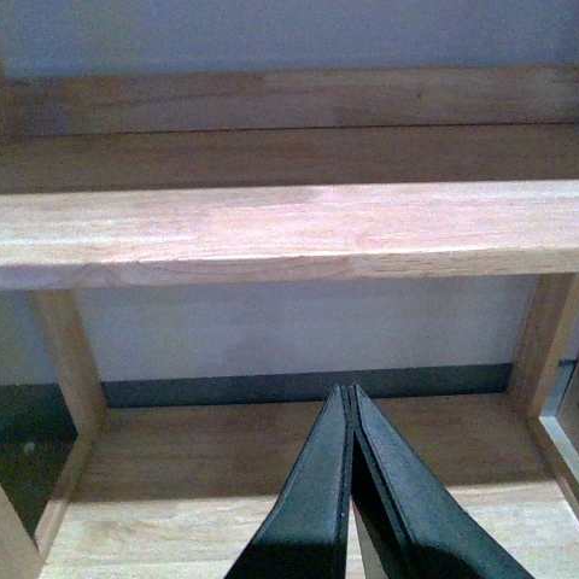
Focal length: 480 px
the shelf board at (304, 230) forward distance from tips along the gripper's pointing direction: 20 centimetres.
